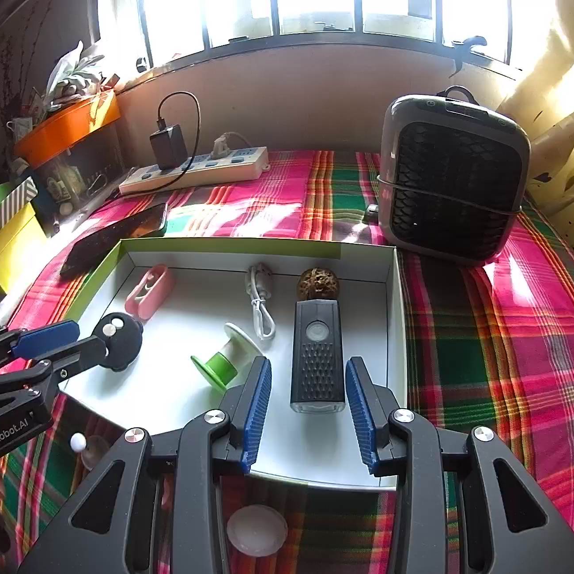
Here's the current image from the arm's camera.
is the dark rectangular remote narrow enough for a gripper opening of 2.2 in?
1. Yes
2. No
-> 1. Yes
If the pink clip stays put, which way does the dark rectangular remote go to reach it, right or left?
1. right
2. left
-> 2. left
